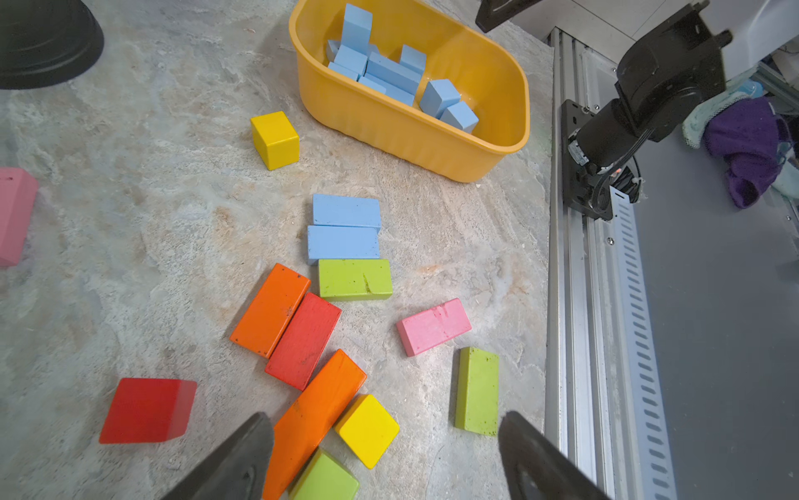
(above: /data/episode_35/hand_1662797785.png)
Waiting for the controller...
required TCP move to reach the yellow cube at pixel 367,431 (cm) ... 1.3 to the left, 7.9 down, 4.8 forward
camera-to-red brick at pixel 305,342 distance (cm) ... 19.2
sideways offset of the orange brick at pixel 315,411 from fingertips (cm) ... 4.7 to the left
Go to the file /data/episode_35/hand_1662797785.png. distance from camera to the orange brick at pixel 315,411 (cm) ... 18.1
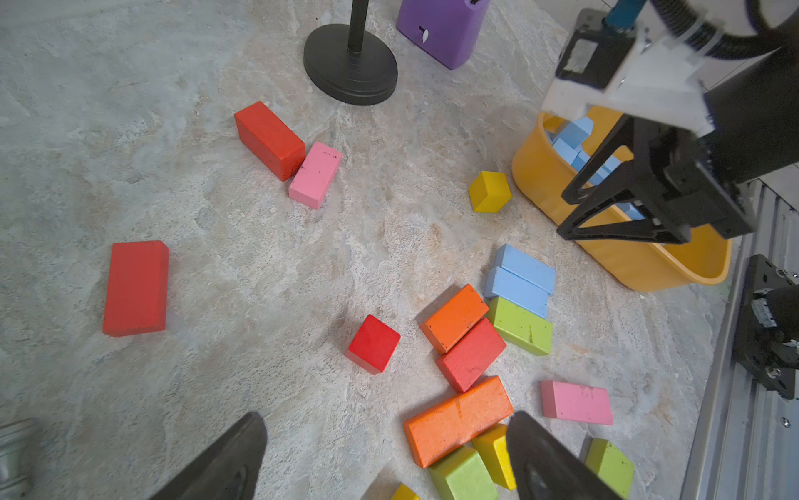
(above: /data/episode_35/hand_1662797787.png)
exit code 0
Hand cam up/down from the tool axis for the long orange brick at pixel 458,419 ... down
